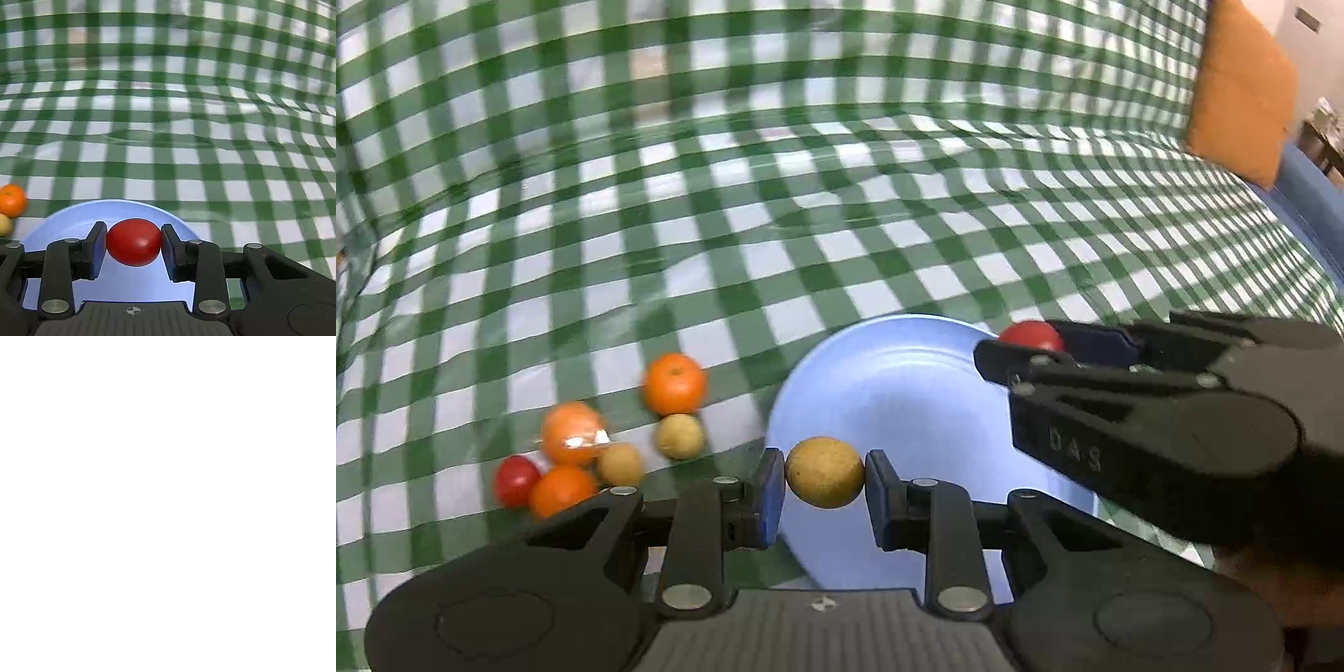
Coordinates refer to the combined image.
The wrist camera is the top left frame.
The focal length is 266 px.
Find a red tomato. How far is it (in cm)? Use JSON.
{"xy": [134, 242], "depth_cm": 13.3}
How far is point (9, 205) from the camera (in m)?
0.268
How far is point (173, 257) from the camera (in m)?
0.104
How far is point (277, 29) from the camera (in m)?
0.403
